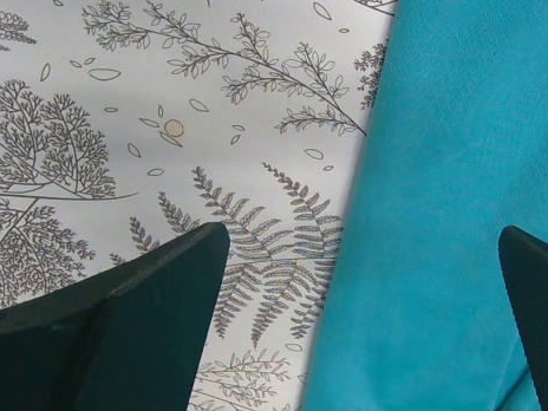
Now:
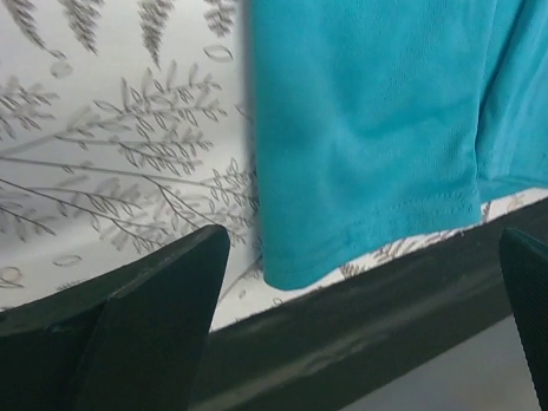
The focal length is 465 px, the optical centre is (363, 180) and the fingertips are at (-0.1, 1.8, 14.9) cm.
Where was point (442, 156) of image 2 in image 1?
out of view
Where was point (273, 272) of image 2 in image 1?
out of view
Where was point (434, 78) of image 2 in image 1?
[453, 385]
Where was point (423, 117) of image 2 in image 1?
[441, 407]
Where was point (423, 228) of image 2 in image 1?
out of view
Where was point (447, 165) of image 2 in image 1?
out of view
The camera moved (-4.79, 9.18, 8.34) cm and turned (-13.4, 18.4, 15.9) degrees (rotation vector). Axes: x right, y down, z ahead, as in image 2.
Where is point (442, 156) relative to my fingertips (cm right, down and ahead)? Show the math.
Same point in image 1: out of view, so can't triangulate
Depth ≈ 22.9 cm
Right of the camera = (x - centre x) · depth / focal length = (442 - 363) · 22.9 / 465 = 3.9 cm
Down from the camera = (y - centre y) · depth / focal length = (156 - 180) · 22.9 / 465 = -1.2 cm
From the fingertips = (right, down, depth) - fingertips = (3.9, -1.2, 22.9) - (-0.1, 1.8, 14.9) = (4.0, -3.0, 8.0) cm
Would closing now pinch that exact spot? no
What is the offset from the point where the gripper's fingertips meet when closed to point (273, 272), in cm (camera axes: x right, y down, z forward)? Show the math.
Same point in image 1: out of view, so can't triangulate
Depth ≈ 19.9 cm
Right of the camera = (x - centre x) · depth / focal length = (273 - 363) · 19.9 / 465 = -3.9 cm
Down from the camera = (y - centre y) · depth / focal length = (272 - 180) · 19.9 / 465 = 3.9 cm
From the fingertips = (right, down, depth) - fingertips = (-3.9, 3.9, 19.9) - (-0.1, 1.8, 14.9) = (-3.8, 2.1, 5.0) cm
Would closing now pinch that exact spot? no
